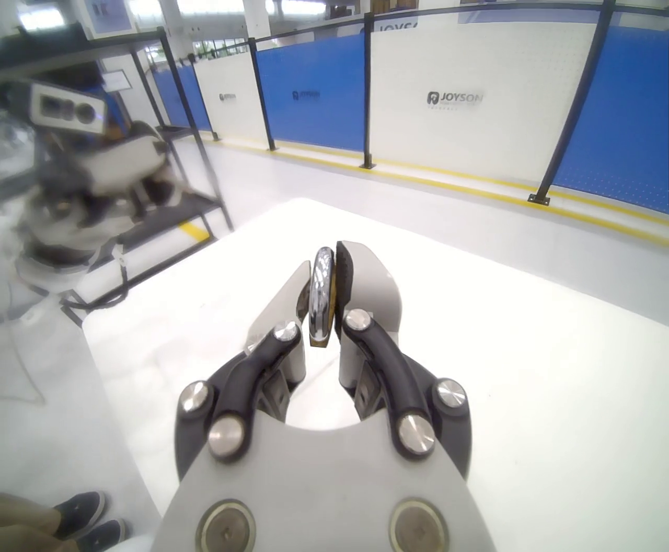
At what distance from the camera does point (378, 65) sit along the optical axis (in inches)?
76.69

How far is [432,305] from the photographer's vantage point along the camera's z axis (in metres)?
0.408

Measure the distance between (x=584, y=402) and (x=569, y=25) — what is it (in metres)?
1.978

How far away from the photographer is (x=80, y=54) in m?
0.821

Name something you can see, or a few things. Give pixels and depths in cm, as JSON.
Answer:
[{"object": "lock", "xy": [319, 299], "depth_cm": 10.5}]

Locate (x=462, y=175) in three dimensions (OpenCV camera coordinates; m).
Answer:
(1.081, -0.722, 2.029)

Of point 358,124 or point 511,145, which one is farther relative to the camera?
point 358,124

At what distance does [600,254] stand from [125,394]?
1.993 m

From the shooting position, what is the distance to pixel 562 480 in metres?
0.224

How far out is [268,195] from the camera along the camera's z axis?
2376mm

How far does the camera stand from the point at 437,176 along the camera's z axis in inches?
83.13

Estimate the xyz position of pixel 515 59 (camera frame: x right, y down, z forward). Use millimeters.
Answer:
(1123, -1243, 1417)

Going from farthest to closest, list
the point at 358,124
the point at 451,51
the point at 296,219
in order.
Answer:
the point at 358,124 → the point at 451,51 → the point at 296,219

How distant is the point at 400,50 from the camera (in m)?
1.790

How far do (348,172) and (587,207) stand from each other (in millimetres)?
1843

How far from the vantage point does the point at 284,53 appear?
2.429 metres

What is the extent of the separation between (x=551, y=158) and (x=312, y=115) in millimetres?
2159

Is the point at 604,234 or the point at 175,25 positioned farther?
the point at 175,25
